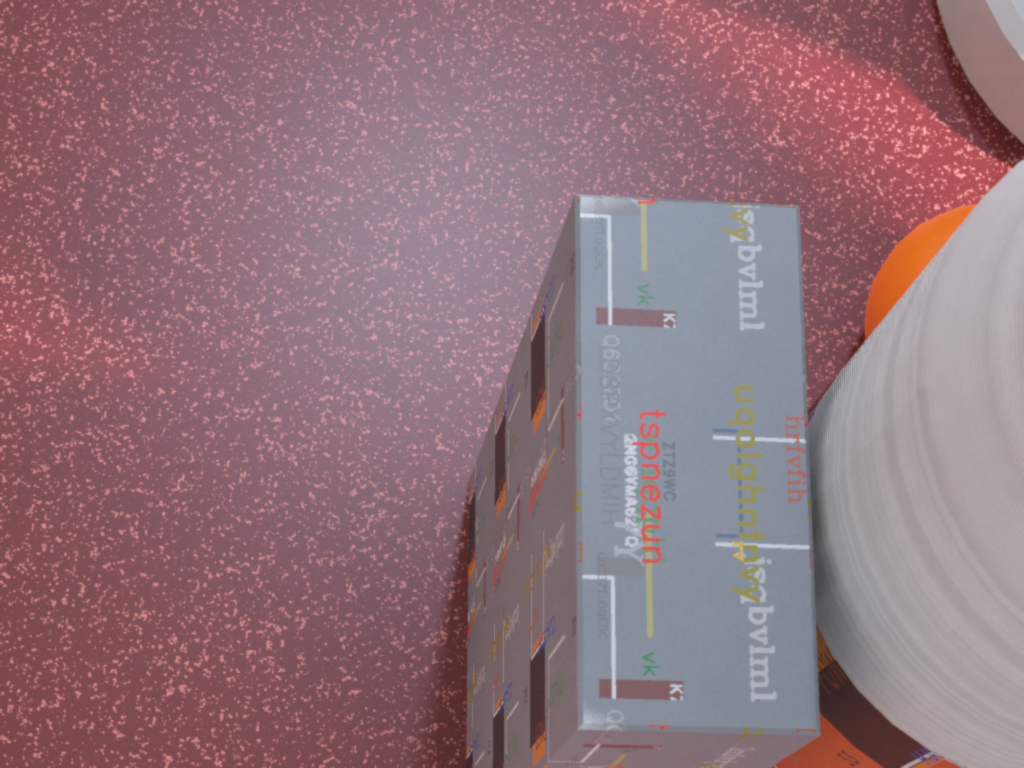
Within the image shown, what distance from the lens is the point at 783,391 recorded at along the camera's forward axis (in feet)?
1.178

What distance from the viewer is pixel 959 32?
575 millimetres

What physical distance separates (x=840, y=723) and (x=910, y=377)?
9.7cm

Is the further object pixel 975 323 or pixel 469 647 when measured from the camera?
pixel 469 647

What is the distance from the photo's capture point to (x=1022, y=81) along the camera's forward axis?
55.7 centimetres

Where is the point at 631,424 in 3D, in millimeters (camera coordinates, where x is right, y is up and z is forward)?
(19, -7, 354)

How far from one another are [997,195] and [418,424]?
9.70 inches

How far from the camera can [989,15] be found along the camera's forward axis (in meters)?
0.557

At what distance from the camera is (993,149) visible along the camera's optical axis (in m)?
0.578

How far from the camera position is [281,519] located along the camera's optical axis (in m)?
0.525

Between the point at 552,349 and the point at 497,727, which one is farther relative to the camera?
the point at 497,727

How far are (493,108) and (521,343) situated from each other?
14.4 cm

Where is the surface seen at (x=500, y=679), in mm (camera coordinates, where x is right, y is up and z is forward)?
(-2, -60, 447)

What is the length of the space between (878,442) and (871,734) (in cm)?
7.5

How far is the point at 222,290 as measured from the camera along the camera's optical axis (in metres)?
0.541

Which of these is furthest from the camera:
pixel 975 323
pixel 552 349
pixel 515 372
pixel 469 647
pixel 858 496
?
pixel 469 647

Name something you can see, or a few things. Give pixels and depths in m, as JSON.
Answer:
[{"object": "box", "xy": [649, 501], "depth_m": 0.351}]

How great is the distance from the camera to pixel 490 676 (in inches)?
18.36
